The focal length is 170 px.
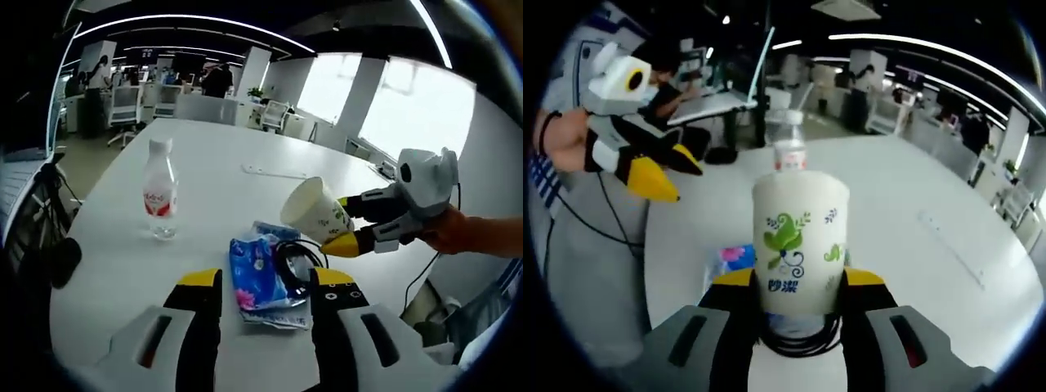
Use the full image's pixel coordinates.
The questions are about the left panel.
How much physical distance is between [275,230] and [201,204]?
0.557 feet

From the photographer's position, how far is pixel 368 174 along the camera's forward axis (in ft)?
3.587

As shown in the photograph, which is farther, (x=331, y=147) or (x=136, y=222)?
(x=331, y=147)

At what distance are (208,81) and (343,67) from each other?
2.928m

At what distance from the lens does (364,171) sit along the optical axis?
115.9 centimetres

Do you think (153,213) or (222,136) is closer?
(153,213)

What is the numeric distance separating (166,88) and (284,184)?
8.027 ft

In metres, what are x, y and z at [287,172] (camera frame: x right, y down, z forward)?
(0.078, -0.086, 0.647)

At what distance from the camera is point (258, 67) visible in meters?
4.647

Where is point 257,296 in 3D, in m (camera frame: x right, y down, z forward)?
(-0.013, 0.139, 0.208)

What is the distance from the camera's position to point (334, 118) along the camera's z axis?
317.5cm

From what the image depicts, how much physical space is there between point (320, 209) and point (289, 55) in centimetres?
651.0

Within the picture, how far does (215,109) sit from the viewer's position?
0.994 m

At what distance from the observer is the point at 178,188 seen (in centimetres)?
37.9

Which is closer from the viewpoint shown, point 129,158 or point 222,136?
point 129,158

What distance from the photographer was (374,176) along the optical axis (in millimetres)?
1134

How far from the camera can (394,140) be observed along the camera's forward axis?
6.701 ft
